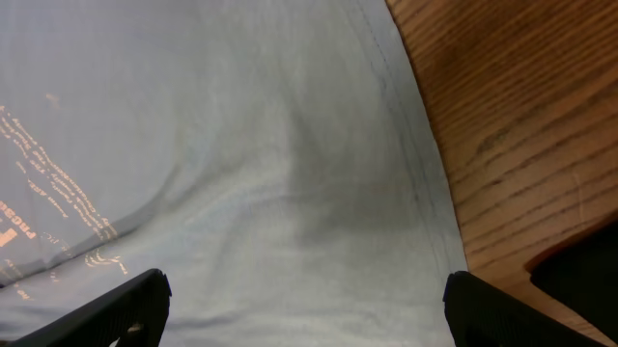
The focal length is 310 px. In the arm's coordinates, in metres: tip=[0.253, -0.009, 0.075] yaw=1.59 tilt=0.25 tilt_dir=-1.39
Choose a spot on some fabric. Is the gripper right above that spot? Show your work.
Fabric: at (233, 168)
Spot straight below the gripper: (345, 168)
Offset right in the image: about -0.067 m
Offset up in the image: about -0.009 m
Image right, in the arm's axes = (cos(yaw), sin(yaw)) = (cos(1.59), sin(1.59)) = (-0.019, 1.000)
Image up, in the arm's axes = (-sin(yaw), cos(yaw)) = (-1.000, -0.019)
Move = offset right * image right + offset up * image up = -0.067 * (-0.019, 1.000) + (-0.009) * (-1.000, -0.019) = (0.010, -0.067) m
Target = tip + move = (0.253, -0.009) + (0.010, -0.067) = (0.263, -0.076) m
Length of the move = sqrt(0.010^2 + (-0.067)^2) = 0.068 m
Lined up (within 0.02 m)? 0.068 >= 0.02, so no
